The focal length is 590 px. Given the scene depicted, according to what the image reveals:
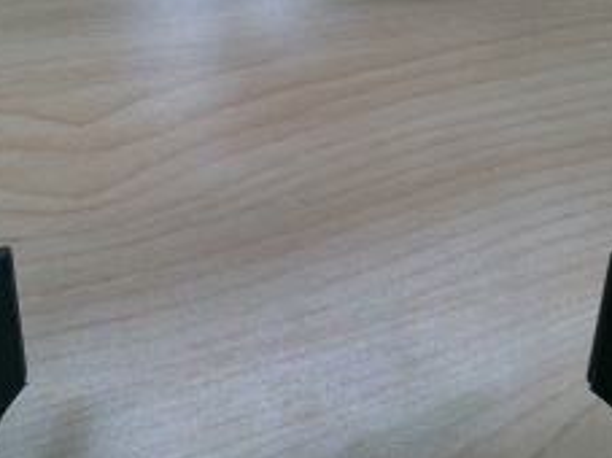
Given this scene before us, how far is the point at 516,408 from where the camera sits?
119mm

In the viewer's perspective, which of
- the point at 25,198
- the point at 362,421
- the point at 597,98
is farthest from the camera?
the point at 597,98

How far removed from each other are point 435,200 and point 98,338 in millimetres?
87

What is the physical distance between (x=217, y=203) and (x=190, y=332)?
3.5cm

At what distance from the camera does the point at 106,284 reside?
0.403 feet

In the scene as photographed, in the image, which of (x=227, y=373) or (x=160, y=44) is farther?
(x=160, y=44)

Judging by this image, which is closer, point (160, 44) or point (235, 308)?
point (235, 308)

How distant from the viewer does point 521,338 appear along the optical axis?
0.129 m

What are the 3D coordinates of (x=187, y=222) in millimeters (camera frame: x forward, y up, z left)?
(135, 2, 28)

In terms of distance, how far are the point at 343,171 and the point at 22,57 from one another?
3.89 inches

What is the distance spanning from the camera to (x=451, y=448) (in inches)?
4.42

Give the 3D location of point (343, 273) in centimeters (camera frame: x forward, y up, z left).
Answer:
(13.3, -1.0, -0.8)

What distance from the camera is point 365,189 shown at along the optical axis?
0.149 m

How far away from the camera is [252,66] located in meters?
0.173

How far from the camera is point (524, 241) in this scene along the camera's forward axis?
0.145 metres

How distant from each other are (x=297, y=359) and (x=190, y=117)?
0.074m

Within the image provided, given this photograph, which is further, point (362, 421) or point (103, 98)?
point (103, 98)

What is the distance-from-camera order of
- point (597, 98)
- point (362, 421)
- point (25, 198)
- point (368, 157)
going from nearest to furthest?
point (362, 421) → point (25, 198) → point (368, 157) → point (597, 98)

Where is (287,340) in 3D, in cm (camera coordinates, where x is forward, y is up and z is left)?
(12.1, -2.3, 0.4)

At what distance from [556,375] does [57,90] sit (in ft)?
0.465

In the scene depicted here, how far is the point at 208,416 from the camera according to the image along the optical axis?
109mm

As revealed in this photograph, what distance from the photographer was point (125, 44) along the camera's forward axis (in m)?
0.172
